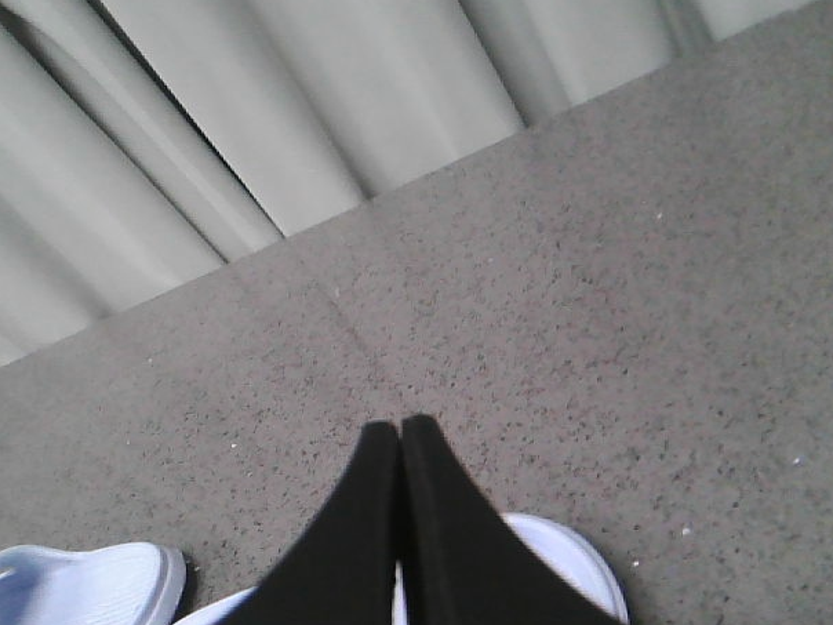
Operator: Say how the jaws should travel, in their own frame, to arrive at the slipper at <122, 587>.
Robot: left by 15.6 cm; down by 22.4 cm; forward by 20.5 cm
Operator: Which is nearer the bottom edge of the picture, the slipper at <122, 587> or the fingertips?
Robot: the slipper at <122, 587>
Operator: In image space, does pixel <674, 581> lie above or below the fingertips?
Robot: below
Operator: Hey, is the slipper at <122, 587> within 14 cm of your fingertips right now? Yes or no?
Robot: no
